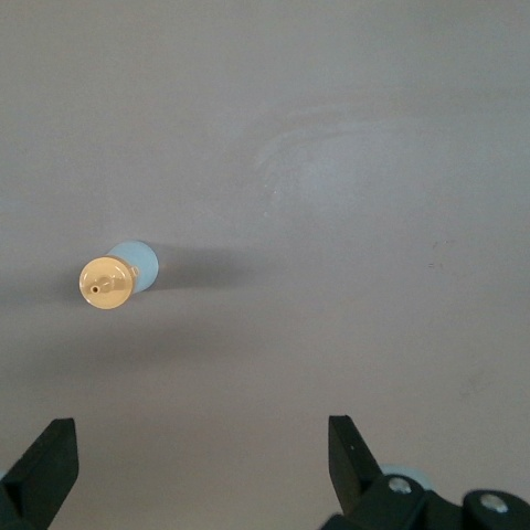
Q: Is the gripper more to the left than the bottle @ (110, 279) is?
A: nope
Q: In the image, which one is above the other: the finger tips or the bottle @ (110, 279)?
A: the bottle @ (110, 279)
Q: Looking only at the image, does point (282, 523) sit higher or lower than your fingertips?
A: lower
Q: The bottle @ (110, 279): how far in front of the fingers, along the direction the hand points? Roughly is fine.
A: approximately 0.27 m
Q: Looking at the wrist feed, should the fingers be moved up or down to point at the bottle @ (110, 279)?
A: up
